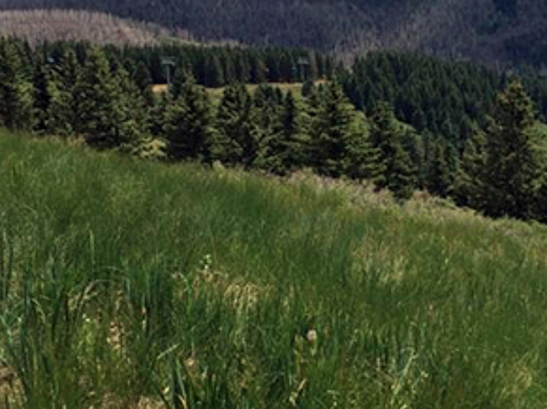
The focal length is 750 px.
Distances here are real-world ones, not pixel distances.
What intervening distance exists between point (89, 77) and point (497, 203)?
113 ft

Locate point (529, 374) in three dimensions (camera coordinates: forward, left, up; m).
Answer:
(4.07, -1.44, -0.97)

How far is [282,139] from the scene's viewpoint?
79021 millimetres

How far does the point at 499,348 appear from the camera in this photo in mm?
4419

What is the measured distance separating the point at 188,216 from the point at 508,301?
2729mm

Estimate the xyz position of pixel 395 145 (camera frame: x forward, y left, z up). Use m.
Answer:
(65.11, -10.88, 5.22)

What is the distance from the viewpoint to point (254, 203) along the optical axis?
8.24 meters

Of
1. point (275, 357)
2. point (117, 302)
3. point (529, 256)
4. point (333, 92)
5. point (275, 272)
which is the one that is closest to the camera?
point (275, 357)

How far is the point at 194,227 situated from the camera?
611cm

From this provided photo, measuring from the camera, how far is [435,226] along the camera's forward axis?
11117 mm

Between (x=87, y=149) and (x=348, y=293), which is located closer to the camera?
(x=348, y=293)

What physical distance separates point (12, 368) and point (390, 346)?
5.99ft

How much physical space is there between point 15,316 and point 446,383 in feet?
7.04

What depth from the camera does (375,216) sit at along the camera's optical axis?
10112 mm

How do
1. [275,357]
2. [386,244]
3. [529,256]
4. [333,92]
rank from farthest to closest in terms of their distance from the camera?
[333,92] → [529,256] → [386,244] → [275,357]

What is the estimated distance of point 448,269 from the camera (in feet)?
21.9

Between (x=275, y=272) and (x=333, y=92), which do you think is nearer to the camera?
(x=275, y=272)

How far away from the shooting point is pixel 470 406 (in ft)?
11.6

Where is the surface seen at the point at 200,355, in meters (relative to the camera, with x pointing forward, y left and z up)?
(3.83, 0.35, -0.75)

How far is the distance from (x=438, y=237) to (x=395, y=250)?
242 cm

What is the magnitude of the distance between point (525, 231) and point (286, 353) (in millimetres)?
13736

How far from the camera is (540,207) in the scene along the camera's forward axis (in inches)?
1814

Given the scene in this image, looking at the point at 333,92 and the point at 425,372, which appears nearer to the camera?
the point at 425,372
